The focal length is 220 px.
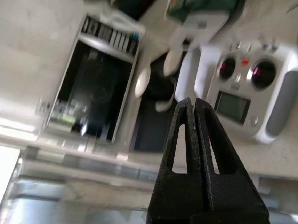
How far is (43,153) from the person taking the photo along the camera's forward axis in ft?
2.62

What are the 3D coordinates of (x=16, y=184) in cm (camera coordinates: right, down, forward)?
(-38.0, 20.9, 69.0)

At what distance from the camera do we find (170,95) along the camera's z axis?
0.67 m

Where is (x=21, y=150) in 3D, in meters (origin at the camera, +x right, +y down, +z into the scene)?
(-0.390, 0.119, 0.734)

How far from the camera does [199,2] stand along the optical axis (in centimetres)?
60.5

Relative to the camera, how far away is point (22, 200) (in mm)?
696

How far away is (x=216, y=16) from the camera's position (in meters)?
0.60

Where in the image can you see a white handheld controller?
(253,91)

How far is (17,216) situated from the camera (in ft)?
2.24

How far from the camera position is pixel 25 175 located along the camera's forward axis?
724 millimetres

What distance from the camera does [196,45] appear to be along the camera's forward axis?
602 mm
